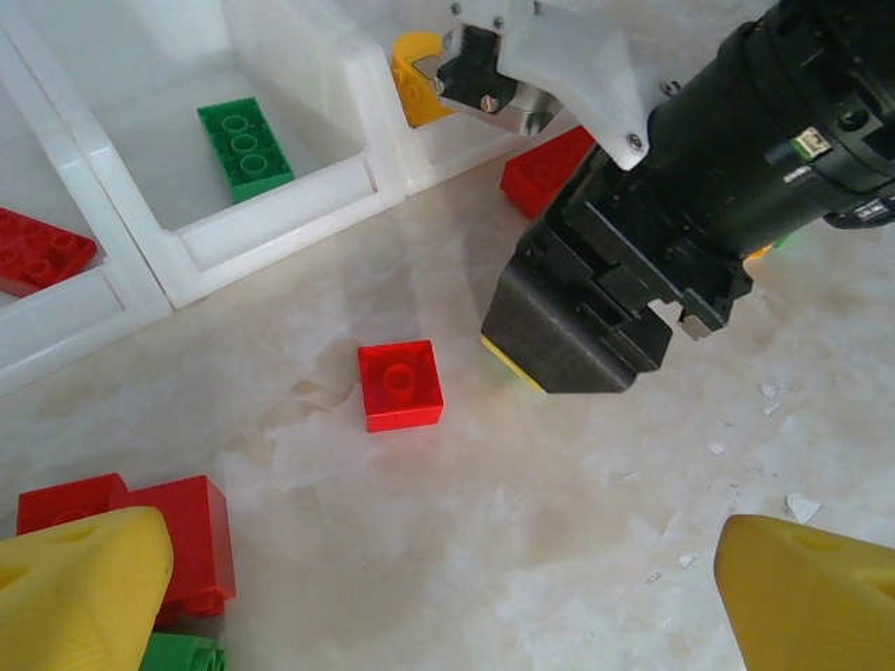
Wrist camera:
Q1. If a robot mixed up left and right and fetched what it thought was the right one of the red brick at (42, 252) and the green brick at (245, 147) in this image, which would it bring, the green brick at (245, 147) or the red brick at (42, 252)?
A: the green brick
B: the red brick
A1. B

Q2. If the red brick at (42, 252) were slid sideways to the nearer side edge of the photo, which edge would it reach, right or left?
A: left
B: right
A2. A

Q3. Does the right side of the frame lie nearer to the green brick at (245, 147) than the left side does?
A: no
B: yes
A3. A

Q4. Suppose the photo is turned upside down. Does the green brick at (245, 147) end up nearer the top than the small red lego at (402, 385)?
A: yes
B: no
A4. B

